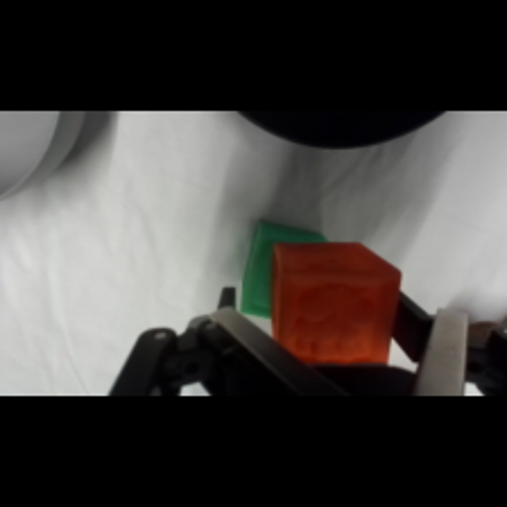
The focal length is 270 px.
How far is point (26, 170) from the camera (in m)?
0.19
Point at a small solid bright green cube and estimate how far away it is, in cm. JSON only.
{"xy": [256, 279], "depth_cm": 18.4}
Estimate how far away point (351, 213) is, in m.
0.21
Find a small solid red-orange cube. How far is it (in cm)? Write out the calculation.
Location: (336, 304)
Opposite edges: (275, 304), (397, 304)
Apparent size = 397 - 275 = 122 px
Actual size ~ 5.4 cm
Distance = focal length * actual size / apparent size = 270 * 5.4 / 122 = 12.0 cm
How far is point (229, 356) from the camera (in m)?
0.09
